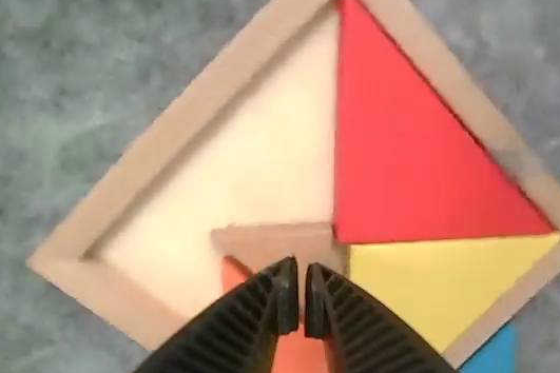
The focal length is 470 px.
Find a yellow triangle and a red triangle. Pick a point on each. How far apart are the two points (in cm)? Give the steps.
Yellow triangle: at (440, 285), depth ~ 14.8 cm
Red triangle: at (417, 179), depth ~ 13.8 cm
Gap in the image plane ~ 3.4 cm
Depth gap = 14.8 - 13.8 = 1.0 cm
Total distance = sqrt(gap in the image plane**2 + depth gap**2) = sqrt(3.4**2 + 1.0**2) = 3.5 cm
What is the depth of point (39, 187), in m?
0.132
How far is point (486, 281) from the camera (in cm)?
15.0
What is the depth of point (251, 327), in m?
0.101
